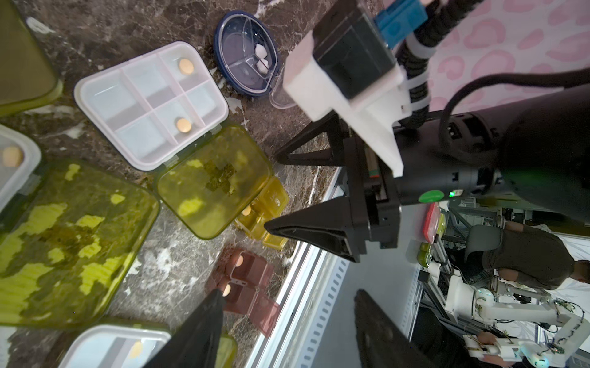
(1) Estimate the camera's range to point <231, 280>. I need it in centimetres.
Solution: 20.2 cm
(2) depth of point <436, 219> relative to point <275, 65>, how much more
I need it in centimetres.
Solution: 41.6 cm
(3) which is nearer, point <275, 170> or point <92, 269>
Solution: point <92, 269>
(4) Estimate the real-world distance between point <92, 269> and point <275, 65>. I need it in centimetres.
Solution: 23.7 cm
